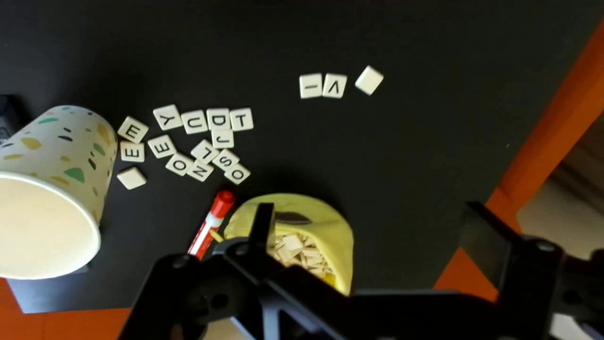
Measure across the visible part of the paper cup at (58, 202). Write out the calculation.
Real size ≈ 12.8 cm
Edges: (58, 106), (58, 276)
Size in pixels = 276 - 106 = 170 px
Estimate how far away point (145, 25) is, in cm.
24.9
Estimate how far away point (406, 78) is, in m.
0.309
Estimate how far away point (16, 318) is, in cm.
52.2
